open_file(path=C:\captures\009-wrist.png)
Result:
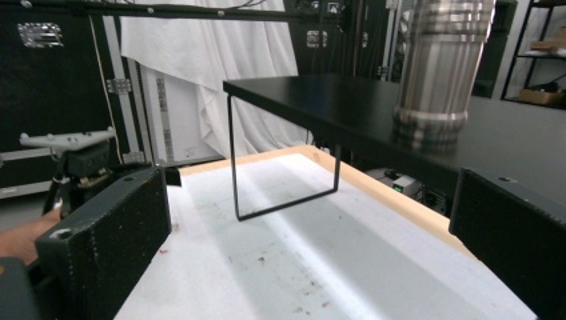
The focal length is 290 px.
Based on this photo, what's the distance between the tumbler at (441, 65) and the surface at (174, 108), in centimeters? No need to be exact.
That's roughly 189 centimeters.
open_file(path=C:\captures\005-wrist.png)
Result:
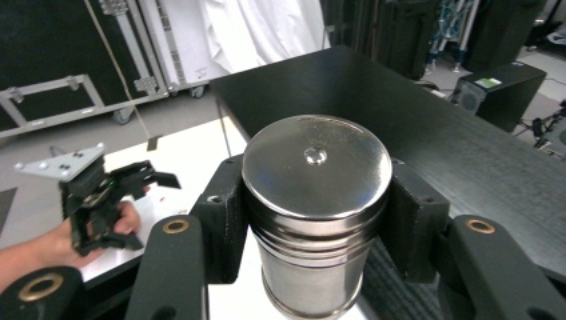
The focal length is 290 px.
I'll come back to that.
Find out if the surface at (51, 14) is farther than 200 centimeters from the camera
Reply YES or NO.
NO
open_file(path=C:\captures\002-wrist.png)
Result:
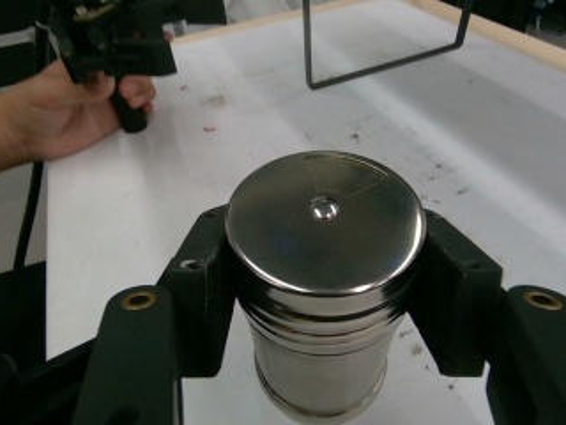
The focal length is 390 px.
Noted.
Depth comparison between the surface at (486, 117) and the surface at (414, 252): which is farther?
I think the surface at (486, 117).
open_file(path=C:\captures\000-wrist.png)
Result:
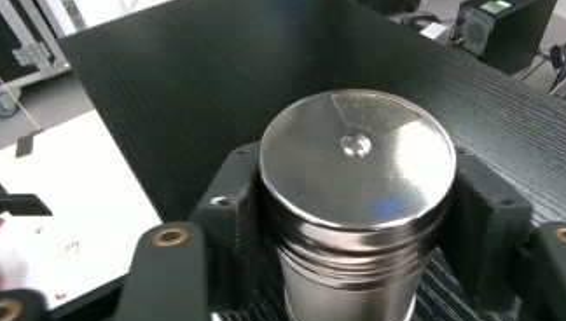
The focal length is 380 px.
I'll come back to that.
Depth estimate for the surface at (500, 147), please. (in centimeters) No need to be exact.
Approximately 18 centimeters.
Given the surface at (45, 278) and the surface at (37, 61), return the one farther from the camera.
My answer is the surface at (37, 61).
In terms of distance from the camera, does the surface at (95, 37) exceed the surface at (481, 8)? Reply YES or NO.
NO
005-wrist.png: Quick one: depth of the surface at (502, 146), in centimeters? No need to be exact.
The camera is 24 centimeters from the surface at (502, 146).
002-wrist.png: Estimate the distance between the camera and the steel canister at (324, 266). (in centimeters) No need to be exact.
It's 7 centimeters away.
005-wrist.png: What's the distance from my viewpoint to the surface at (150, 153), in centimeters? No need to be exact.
Its depth is about 61 centimeters.
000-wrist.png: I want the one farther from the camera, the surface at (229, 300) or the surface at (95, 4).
The surface at (95, 4), by depth.
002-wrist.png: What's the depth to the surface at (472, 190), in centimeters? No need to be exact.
Roughly 28 centimeters.
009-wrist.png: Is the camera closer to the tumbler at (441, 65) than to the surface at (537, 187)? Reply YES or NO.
NO
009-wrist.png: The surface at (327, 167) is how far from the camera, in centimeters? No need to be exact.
I'd say 70 centimeters.
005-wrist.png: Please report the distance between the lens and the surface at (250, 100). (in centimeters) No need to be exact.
31 centimeters, roughly.
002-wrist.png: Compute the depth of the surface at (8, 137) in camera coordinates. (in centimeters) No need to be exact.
Roughly 32 centimeters.
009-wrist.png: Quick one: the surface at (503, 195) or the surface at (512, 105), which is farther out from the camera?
I think the surface at (512, 105).
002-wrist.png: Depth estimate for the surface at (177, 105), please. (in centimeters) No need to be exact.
41 centimeters or so.
